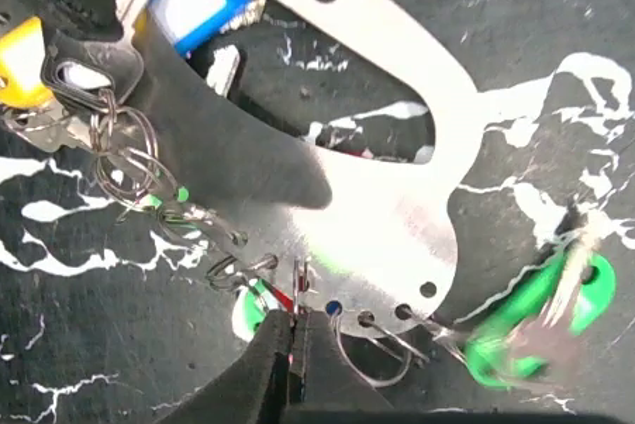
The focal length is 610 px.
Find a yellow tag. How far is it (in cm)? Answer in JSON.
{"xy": [17, 89], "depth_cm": 16.8}
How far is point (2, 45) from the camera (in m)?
0.17
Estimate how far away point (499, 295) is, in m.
0.18
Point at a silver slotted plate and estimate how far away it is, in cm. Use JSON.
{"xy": [337, 209], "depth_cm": 16.7}
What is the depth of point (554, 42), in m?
0.17
